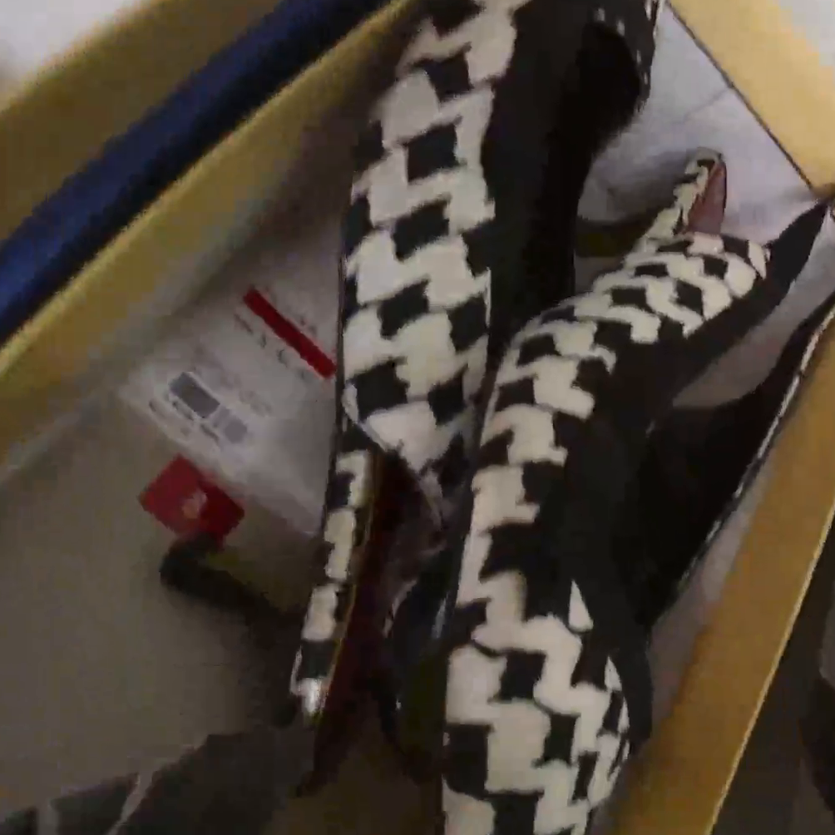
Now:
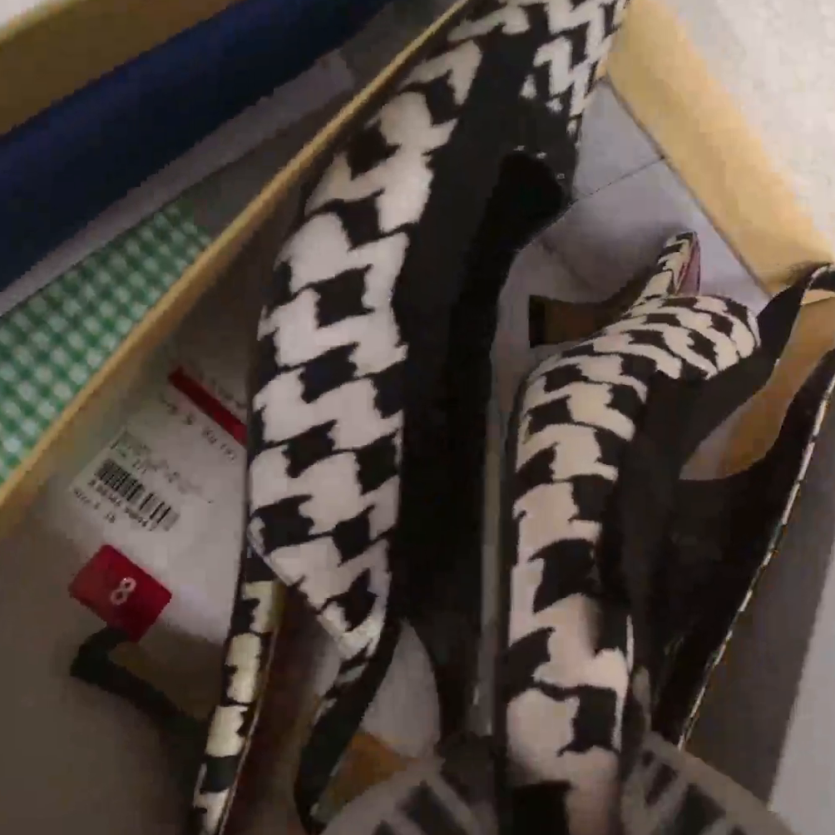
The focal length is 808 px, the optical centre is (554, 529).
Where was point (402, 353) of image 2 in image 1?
moved
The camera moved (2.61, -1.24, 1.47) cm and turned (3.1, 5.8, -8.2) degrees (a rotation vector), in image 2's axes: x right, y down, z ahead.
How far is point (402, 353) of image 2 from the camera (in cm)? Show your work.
Match in image 1: it moved, so can't triangulate
Depth ≈ 15.4 cm
